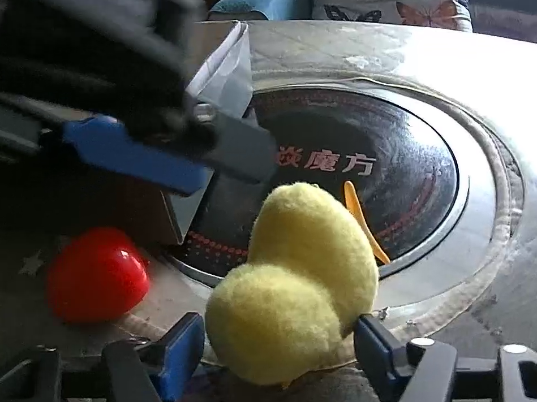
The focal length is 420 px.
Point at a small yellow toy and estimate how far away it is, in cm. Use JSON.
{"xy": [280, 314], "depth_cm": 13.4}
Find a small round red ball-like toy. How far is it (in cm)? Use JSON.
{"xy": [98, 279], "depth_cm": 18.4}
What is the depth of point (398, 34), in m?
0.485
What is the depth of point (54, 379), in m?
0.072
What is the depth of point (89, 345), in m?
0.186
